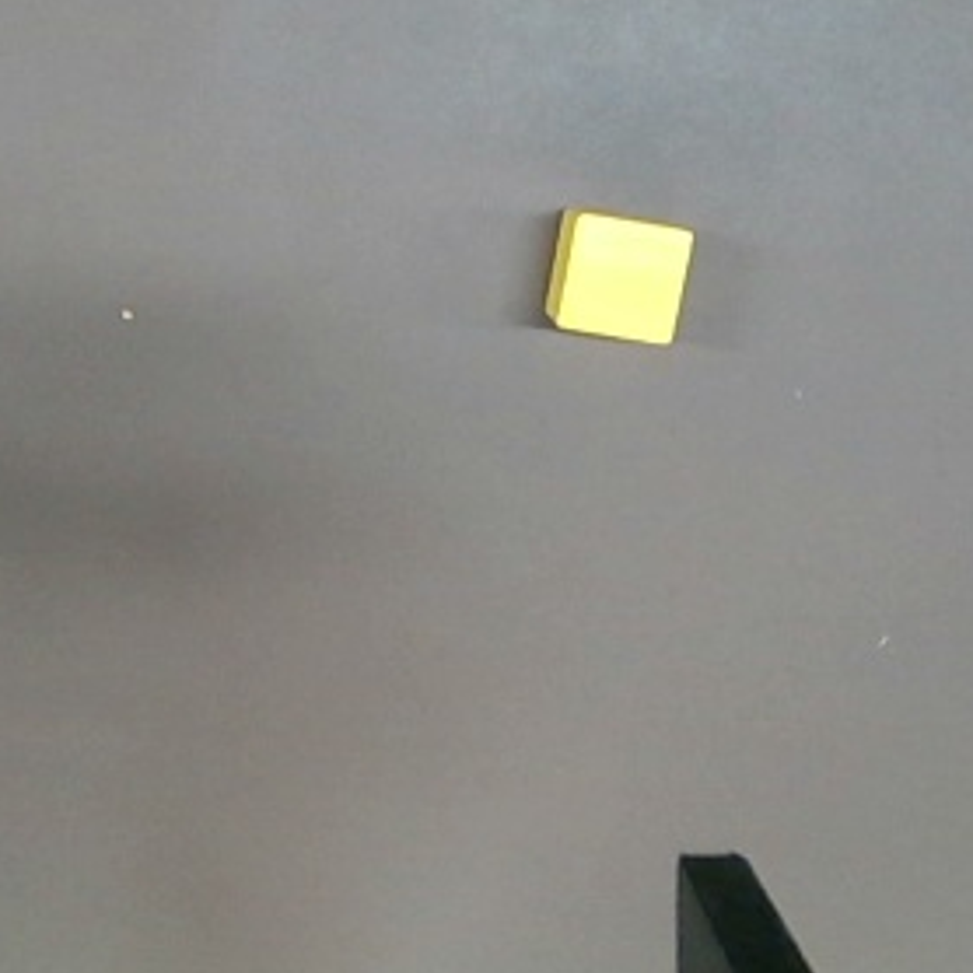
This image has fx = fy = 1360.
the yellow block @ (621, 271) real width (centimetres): 5.3
